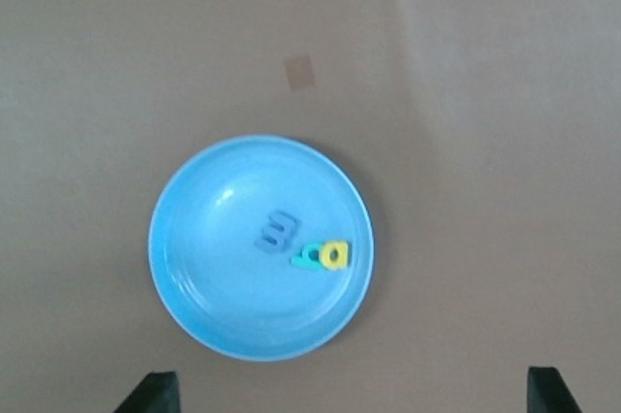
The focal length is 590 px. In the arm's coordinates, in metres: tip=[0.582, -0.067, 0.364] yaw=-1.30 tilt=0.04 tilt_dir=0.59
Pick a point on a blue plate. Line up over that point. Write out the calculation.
Blue plate: at (231, 302)
Where the gripper would land: (388, 207)
Error right in the picture ≈ -0.145 m
Error up in the picture ≈ -0.084 m
Picture right, in the arm's axes = (cos(yaw), sin(yaw)) = (cos(-1.30), sin(-1.30)) = (0.267, -0.964)
Picture up, in the arm's axes = (-sin(yaw), cos(yaw)) = (0.964, 0.267)
Move = error right · picture right + error up · picture up = -0.145 · (0.267, -0.964) + (-0.084) · (0.964, 0.267) = (-0.120, 0.117) m
Target = tip + move = (0.582, -0.067) + (-0.120, 0.117) = (0.462, 0.050) m
Distance to move = √((-0.120)² + 0.117²) = 0.168 m
Lined up already (within 0.02 m)? 0.168 ≥ 0.02, so no
